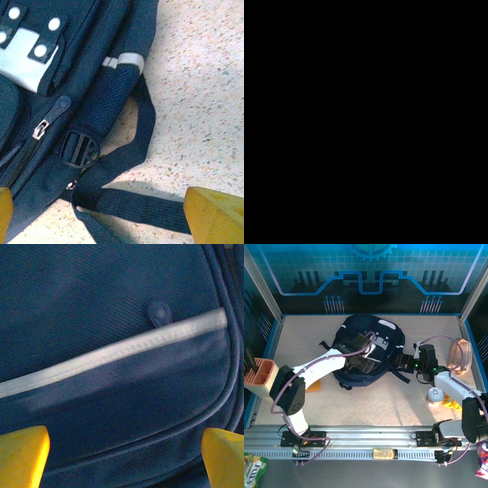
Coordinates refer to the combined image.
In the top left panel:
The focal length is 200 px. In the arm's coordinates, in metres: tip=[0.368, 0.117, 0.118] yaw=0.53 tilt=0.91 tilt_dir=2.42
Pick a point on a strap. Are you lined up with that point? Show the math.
Strap: pixel (135, 203)
Going straight down, the gripper lands at: (137, 201)
Gap right in the picture ≈ -0.002 m
Gap up in the picture ≈ -0.002 m
Picture right, in the arm's axes = (cos(yaw), sin(yaw)) = (cos(0.53), sin(0.53)) = (0.863, 0.506)
Picture up, in the arm's axes = (-sin(yaw), cos(yaw)) = (-0.506, 0.863)
Move = gap right × picture right + gap up × picture up = -0.002 × (0.863, 0.506) + (-0.002) × (-0.506, 0.863) = (-0.001, -0.003) m
New position = tip + move = (0.368, 0.117) + (-0.001, -0.003) = (0.367, 0.114) m
Distance to move = √((-0.001)² + (-0.003)²) = 0.003 m
Lined up (within 0.02 m)? 0.003 < 0.02, so yes
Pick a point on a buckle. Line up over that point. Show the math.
Buckle: pixel (80, 148)
Going straight down, the gripper lands at: (137, 201)
Gap right in the picture ≈ -0.041 m
Gap up in the picture ≈ 0.043 m
Picture right, in the arm's axes = (cos(yaw), sin(yaw)) = (cos(0.53), sin(0.53)) = (0.863, 0.506)
Picture up, in the arm's axes = (-sin(yaw), cos(yaw)) = (-0.506, 0.863)
Move = gap right × picture right + gap up × picture up = -0.041 × (0.863, 0.506) + 0.043 × (-0.506, 0.863) = (-0.057, 0.016) m
New position = tip + move = (0.368, 0.117) + (-0.057, 0.016) = (0.311, 0.133) m
Distance to move = √((-0.057)² + 0.016²) = 0.059 m
Lined up already (within 0.02 m)? 0.059 ≥ 0.02, so no
